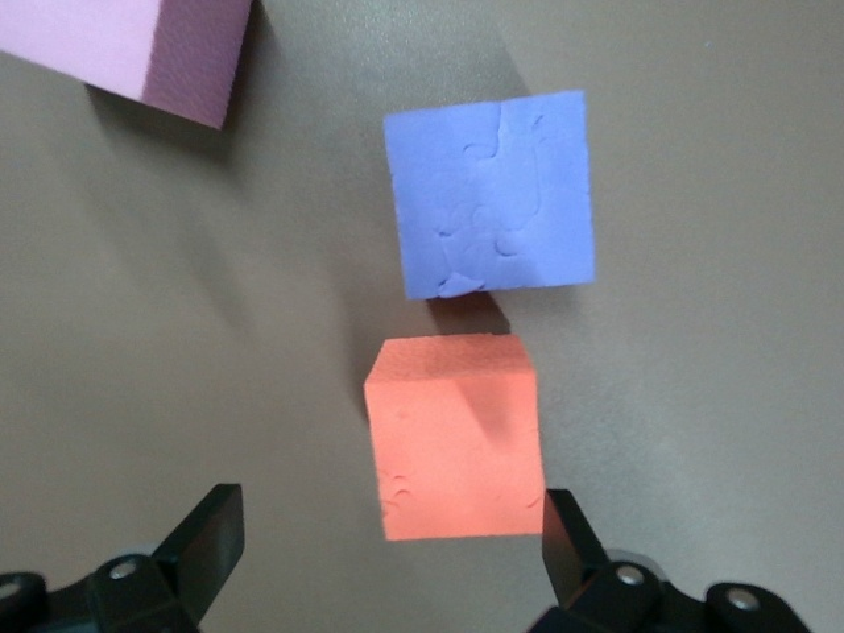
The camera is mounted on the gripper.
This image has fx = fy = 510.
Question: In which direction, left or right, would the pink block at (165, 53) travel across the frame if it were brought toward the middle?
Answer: Right.

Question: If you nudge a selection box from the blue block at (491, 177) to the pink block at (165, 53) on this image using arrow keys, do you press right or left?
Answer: Left.

